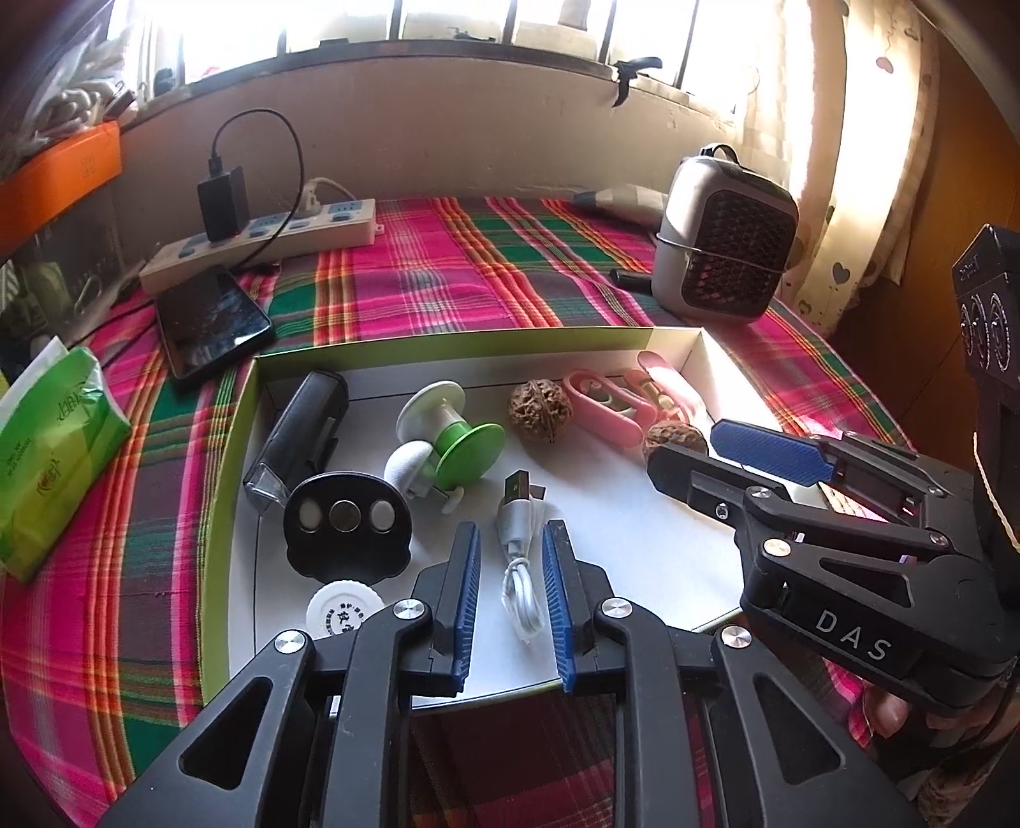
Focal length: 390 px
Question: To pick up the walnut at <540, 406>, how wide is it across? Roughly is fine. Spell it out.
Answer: three centimetres

